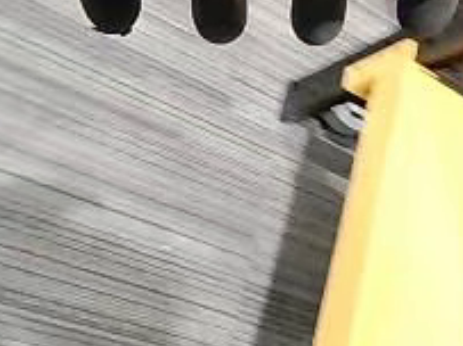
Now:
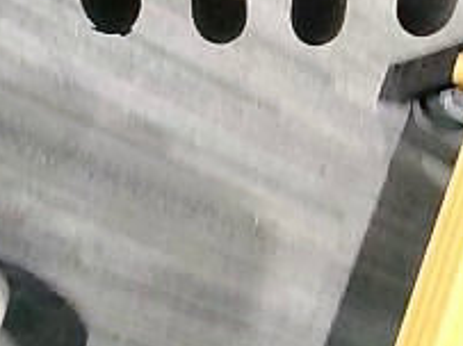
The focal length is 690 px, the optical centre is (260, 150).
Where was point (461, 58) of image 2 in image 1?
[350, 71]
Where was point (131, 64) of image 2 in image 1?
[23, 99]
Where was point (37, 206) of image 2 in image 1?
out of view
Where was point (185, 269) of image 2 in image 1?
[95, 306]
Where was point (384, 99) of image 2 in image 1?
[283, 116]
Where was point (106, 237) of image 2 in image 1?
[6, 281]
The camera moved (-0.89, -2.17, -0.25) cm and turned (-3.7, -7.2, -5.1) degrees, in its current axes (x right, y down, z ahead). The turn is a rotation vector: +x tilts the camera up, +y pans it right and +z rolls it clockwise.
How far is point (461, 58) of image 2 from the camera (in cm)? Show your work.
Match in image 1: (350, 71)
Lens distortion: small
Corrected for the turn = (350, 71) rotated by (3.7, 7.2, 5.1) degrees = (450, 35)
Disparity in y = 35 - 58 = -23 px
Pixels from centre = 35 - 150 = -115 px
Depth = (focal length × move down - pixels from centre × move ahead) / disparity = (690 × (-2.17) - (-115) × (-0.25)) / (-23) = (-1497.3 - 28.75) / (-23) = -1526.05 / (-23) = 66.3 cm
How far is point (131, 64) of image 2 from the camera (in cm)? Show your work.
Match in image 1: (23, 99)
Lens distortion: small
Corrected for the turn = (23, 99) rotated by (3.7, 7.2, 5.1) degrees = (122, 40)
Disparity in y = 40 - 64 = -24 px
Pixels from centre = 40 - 150 = -110 px
Depth = (focal length × move down - pixels from centre × move ahead) / disparity = (690 × (-2.17) - (-110) × (-0.25)) / (-24) = (-1497.3 - 27.5) / (-24) = -1524.8 / (-24) = 63.5 cm
